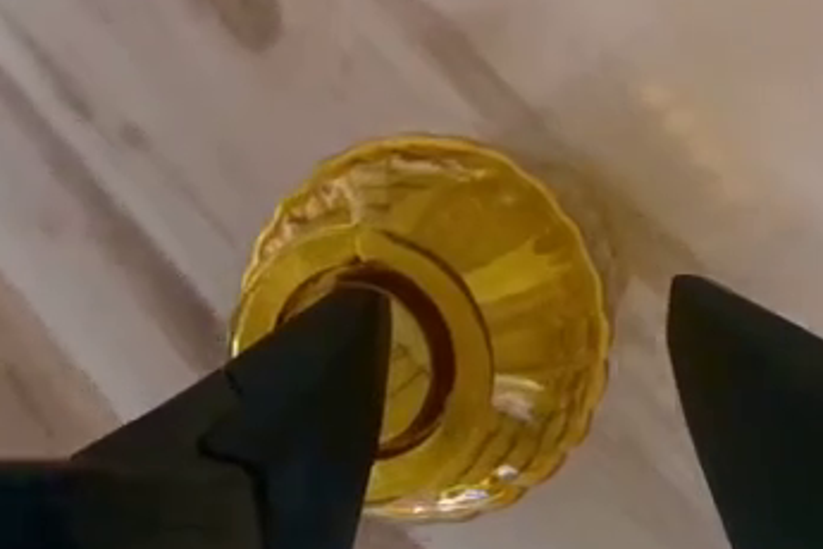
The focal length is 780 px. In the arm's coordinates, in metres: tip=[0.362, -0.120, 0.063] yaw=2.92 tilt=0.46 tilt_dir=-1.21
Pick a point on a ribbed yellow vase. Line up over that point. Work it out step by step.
Ribbed yellow vase: pixel (421, 218)
Where the gripper would land: (541, 310)
Gap right in the picture ≈ -0.014 m
Gap up in the picture ≈ 0.013 m
Picture right, in the arm's axes = (cos(yaw), sin(yaw)) = (cos(2.92), sin(2.92)) = (-0.976, 0.220)
Picture up, in the arm's axes = (-sin(yaw), cos(yaw)) = (-0.220, -0.976)
Move = gap right * picture right + gap up * picture up = -0.014 * (-0.976, 0.220) + 0.013 * (-0.220, -0.976) = (0.011, -0.016) m
Goal = tip + move = (0.362, -0.120) + (0.011, -0.016) = (0.373, -0.136) m
Length of the move = sqrt(0.011^2 + (-0.016)^2) = 0.019 m
Already lined up (within 0.02 m)? 0.019 < 0.02, so yes
